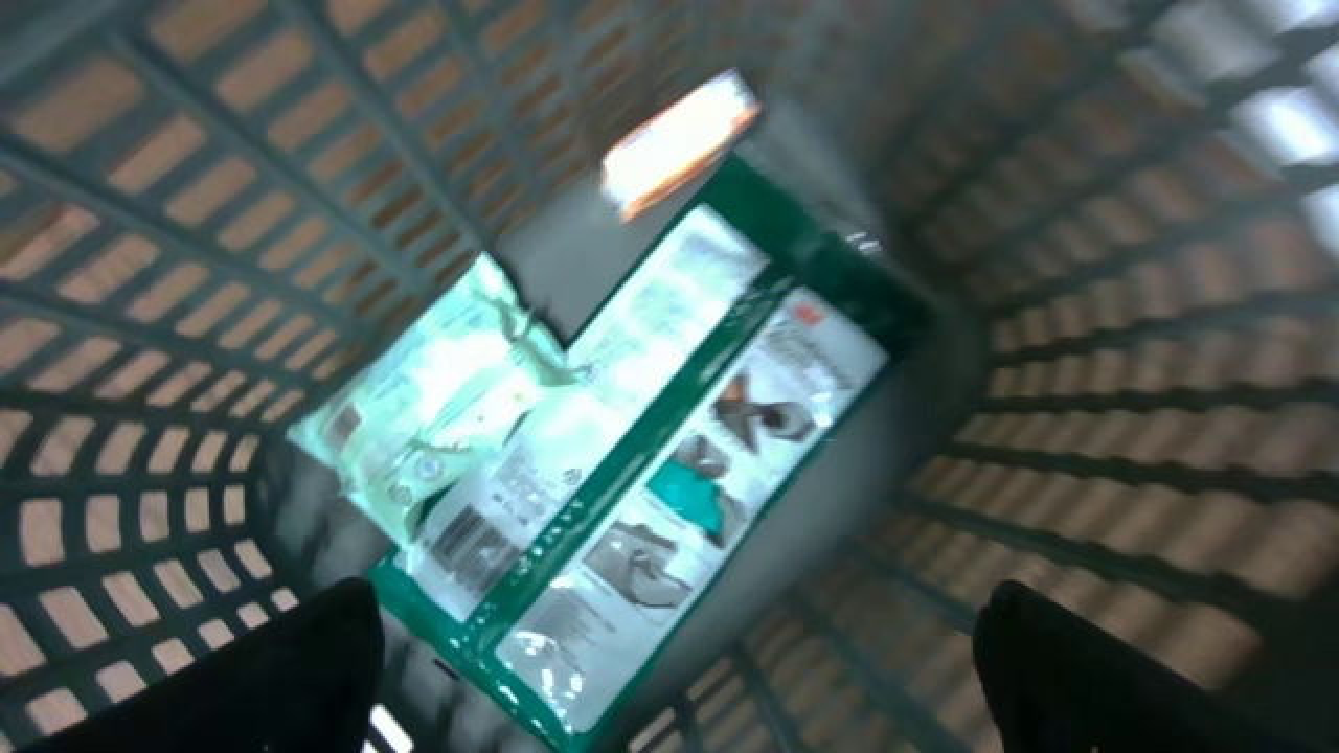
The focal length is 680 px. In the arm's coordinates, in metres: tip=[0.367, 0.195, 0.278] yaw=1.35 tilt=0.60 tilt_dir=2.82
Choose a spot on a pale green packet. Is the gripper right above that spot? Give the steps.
Pale green packet: pixel (421, 417)
Spot straight below the gripper: (638, 511)
Gap right in the image ≈ -0.105 m
Gap up in the image ≈ 0.044 m
Image right, in the arm's axes = (cos(yaw), sin(yaw)) = (cos(1.35), sin(1.35)) = (0.219, 0.976)
Image up, in the arm's axes = (-sin(yaw), cos(yaw)) = (-0.976, 0.219)
Move = gap right × image right + gap up × image up = -0.105 × (0.219, 0.976) + 0.044 × (-0.976, 0.219) = (-0.066, -0.093) m
New position = tip + move = (0.367, 0.195) + (-0.066, -0.093) = (0.301, 0.102) m
Length of the move = √((-0.066)² + (-0.093)²) = 0.114 m
Lined up (within 0.02 m)? 0.114 ≥ 0.02, so no
